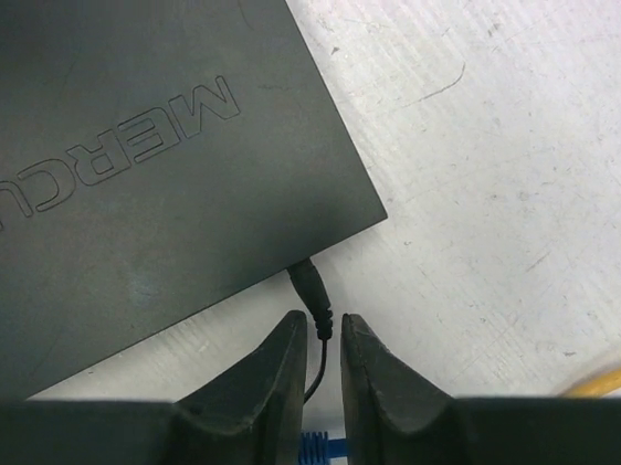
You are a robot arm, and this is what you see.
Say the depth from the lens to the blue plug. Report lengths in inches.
6.2
